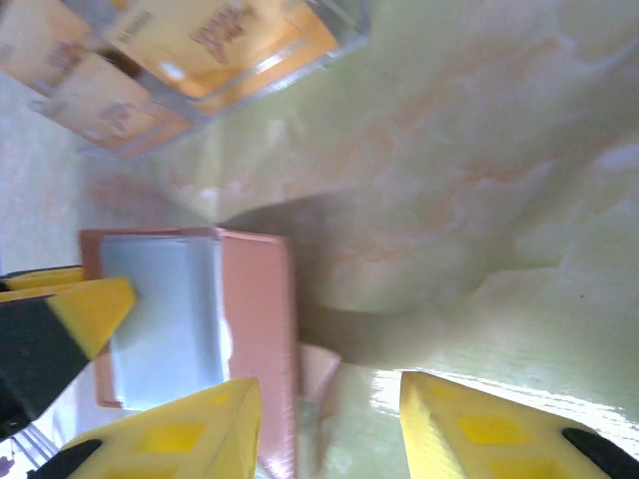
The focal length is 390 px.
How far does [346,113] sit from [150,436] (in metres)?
0.120

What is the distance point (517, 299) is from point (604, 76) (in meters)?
0.063

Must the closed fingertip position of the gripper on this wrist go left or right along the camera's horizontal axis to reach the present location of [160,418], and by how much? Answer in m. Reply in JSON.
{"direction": "left", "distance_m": 0.032}

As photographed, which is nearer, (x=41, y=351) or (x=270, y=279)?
(x=270, y=279)

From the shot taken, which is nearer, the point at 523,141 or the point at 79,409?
the point at 523,141

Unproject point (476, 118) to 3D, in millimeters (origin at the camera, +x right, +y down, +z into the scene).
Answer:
(47, -37, 117)

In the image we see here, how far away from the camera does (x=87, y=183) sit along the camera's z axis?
12.45 inches

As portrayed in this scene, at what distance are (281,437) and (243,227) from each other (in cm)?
9.6

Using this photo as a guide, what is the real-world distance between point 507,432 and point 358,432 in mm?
99

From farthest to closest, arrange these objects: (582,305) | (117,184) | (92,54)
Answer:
(117,184)
(92,54)
(582,305)

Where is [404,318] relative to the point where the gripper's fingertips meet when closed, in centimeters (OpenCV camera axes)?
(2.8, -0.8, 4.6)

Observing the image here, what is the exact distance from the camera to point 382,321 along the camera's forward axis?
0.145m

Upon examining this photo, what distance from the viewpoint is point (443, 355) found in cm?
13.1

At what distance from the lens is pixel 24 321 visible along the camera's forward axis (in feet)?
0.552

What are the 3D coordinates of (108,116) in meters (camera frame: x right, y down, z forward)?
(-0.119, -0.069, 0.215)

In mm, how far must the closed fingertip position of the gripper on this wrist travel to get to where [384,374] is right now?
60

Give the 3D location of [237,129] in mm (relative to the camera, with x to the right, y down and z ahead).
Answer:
(-41, -54, 189)

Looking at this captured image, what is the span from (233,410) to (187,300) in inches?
5.51

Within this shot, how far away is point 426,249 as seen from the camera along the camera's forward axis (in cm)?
13.1

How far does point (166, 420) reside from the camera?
72 millimetres

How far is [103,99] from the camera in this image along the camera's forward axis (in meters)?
0.201

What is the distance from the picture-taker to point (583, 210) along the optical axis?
0.101m

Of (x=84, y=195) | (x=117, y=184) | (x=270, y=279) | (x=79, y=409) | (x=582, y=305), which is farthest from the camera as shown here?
(x=79, y=409)

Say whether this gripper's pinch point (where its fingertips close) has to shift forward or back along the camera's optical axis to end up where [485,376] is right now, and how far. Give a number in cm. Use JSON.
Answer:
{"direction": "forward", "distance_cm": 2.9}

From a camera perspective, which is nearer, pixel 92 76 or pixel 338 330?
pixel 338 330

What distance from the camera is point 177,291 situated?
0.668 feet

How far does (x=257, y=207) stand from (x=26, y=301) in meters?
0.109
